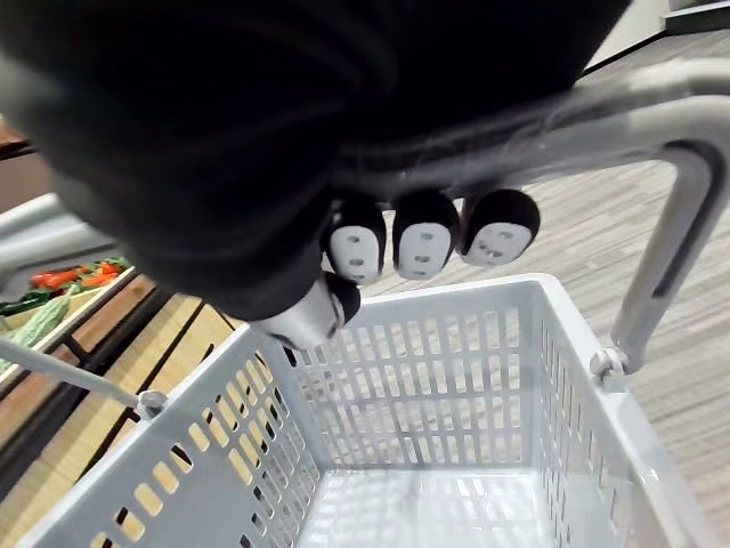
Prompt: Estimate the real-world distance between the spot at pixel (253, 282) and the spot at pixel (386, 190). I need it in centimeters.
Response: Roughly 3.3 centimeters

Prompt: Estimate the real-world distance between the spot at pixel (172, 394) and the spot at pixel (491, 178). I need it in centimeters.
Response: Roughly 24.7 centimeters

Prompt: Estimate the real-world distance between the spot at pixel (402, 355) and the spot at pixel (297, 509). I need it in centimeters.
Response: Roughly 18.5 centimeters

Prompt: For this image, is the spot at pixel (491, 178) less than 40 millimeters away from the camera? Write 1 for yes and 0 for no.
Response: 0

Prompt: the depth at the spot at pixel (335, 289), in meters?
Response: Roughly 0.104 meters

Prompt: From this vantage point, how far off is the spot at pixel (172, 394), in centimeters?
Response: Roughly 23.7 centimeters

